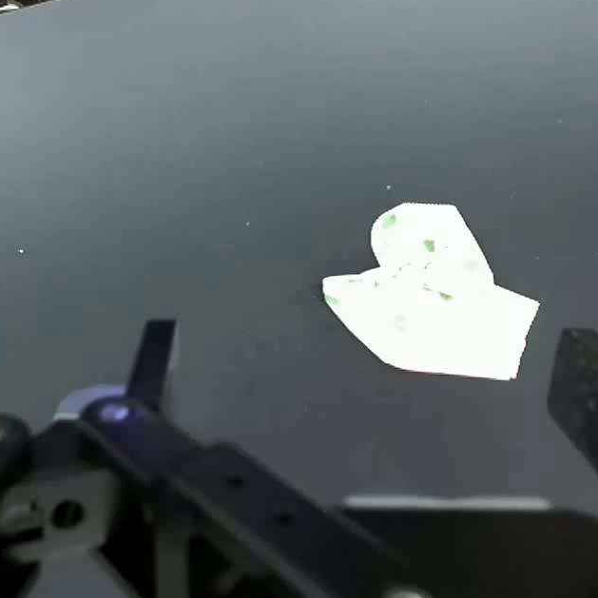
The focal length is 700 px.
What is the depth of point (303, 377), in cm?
61.6
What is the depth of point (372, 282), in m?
0.595
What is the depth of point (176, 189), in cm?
59.1
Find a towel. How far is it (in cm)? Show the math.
Pixel: (429, 316)
Opposite edges: (370, 236), (512, 378)
Apparent size = √((512 - 370)² + (378 - 236)²) = 201 px
Real size ≈ 17.7 cm
Depth = focal length × real size / apparent size = 700 × 17.7 / 201 = 61.6 cm
